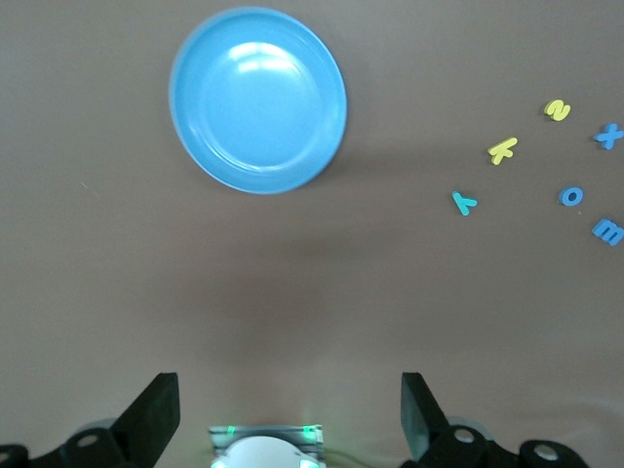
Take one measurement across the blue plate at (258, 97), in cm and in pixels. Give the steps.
Actual span ≈ 19.4 cm
Edge pixels: (180, 139), (335, 62)
Span in pixels = √((335 − 180)² + (139 − 62)²) = 173 px
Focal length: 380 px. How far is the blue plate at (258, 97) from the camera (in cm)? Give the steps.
Distance = focal length × actual span ÷ span in pixels = 380 × 19.4 ÷ 173 = 42.6 cm
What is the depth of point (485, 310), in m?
0.54
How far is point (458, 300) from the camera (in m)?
0.54
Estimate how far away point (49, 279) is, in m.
0.54
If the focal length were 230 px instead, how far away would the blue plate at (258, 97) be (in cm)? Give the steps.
Distance = focal length × actual span ÷ span in pixels = 230 × 19.4 ÷ 173 = 25.8 cm
